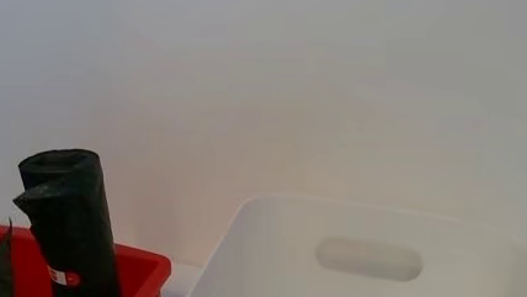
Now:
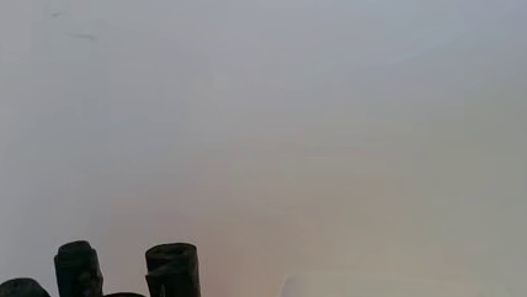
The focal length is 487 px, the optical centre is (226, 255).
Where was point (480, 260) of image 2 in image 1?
[524, 189]
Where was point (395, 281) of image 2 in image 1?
[399, 215]
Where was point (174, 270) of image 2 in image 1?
[61, 191]
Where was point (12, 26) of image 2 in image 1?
out of view
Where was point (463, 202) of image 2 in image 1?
[513, 102]
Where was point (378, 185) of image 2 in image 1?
[388, 71]
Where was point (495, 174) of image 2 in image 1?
out of view
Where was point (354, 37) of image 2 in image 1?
out of view
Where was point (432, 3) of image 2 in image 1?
out of view
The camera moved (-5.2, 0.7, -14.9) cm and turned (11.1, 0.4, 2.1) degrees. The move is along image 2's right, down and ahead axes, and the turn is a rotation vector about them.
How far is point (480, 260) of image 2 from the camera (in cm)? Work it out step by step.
In image 1: (524, 189)
Lens distortion: small
With the camera's turn undone = (524, 189) rotated by (-11.1, -0.4, -2.1) degrees = (516, 273)
Disparity in x = 516 - 480 = 36 px
Pixels from centre = 516 - 226 = 290 px
Depth = (focal length * move right - pixels from centre * move ahead) / disparity = (487 * (-5.2) - 290 * (-14.9)) / 36 = (-2532.4 - (-4321)) / 36 = 1788.6 / 36 = 49.7 cm
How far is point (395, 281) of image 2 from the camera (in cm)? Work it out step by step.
In image 1: (399, 215)
Lens distortion: small
With the camera's turn undone = (399, 215) rotated by (-11.1, -0.4, -2.1) degrees = (396, 303)
Disparity in y = 303 - 281 = 22 px
Pixels from centre = 303 - 255 = 48 px
Depth = (focal length * move down - pixels from centre * move ahead) / disparity = (487 * 0.7 - 48 * (-14.9)) / 22 = (340.9 - (-715.2)) / 22 = 1056.1 / 22 = 48.0 cm
